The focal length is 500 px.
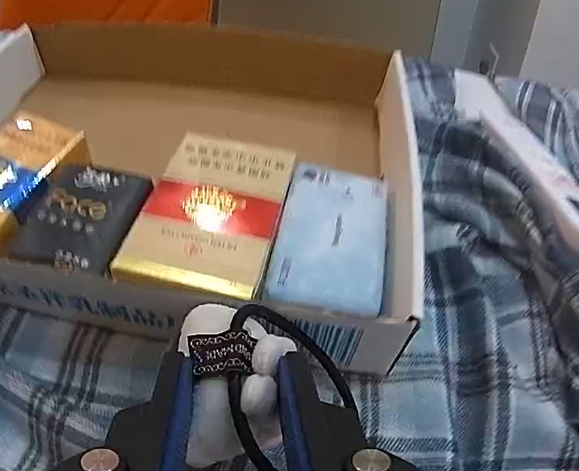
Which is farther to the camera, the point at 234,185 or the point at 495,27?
the point at 495,27

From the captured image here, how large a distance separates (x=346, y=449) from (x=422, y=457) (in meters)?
0.080

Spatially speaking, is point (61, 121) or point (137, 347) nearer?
point (137, 347)

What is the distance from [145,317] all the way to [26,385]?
50 millimetres

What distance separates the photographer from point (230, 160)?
221 mm

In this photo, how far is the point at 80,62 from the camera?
0.960 ft

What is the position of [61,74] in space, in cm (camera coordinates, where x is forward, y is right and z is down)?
(29.9, -15.2, -11.0)

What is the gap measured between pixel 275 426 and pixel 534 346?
0.126 meters

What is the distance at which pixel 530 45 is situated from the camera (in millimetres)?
991

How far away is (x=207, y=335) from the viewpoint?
0.410 feet

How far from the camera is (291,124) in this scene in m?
0.277

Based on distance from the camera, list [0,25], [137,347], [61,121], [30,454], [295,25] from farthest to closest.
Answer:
[295,25], [0,25], [61,121], [137,347], [30,454]

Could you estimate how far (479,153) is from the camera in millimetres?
259

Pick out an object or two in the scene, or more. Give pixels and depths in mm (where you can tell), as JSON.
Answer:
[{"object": "cardboard box", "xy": [400, 211], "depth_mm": 197}, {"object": "white plush hair tie", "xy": [235, 380]}, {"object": "plaid shirt", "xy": [518, 340], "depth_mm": 189}]

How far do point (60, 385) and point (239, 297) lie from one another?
7.6 cm

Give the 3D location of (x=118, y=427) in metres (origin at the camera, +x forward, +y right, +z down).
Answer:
(0.083, -0.031, 0.036)

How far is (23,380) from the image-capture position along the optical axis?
0.152 meters

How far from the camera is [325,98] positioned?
295mm
